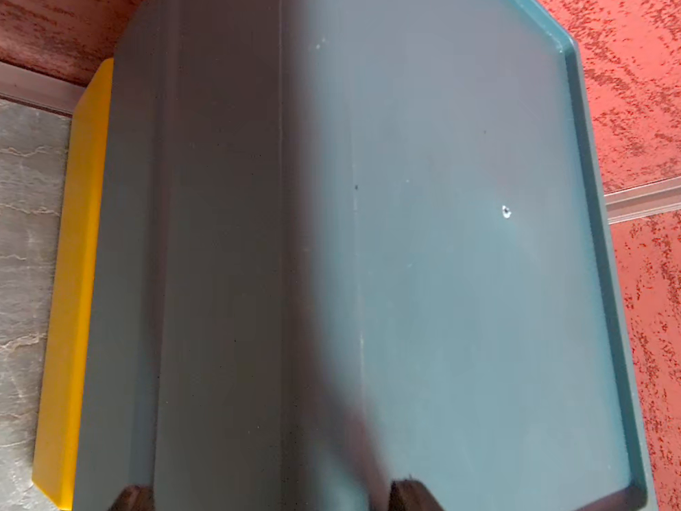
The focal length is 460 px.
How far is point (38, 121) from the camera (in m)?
0.28
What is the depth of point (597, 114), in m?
0.41
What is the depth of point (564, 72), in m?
0.22
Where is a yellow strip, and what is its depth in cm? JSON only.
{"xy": [83, 185], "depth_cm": 24.2}
